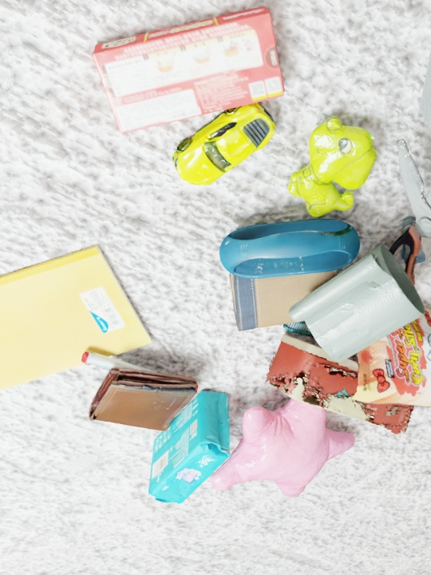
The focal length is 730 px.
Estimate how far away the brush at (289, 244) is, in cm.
73.4
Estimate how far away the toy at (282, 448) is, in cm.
92.9
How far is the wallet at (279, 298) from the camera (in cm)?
80.2
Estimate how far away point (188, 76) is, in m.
0.622
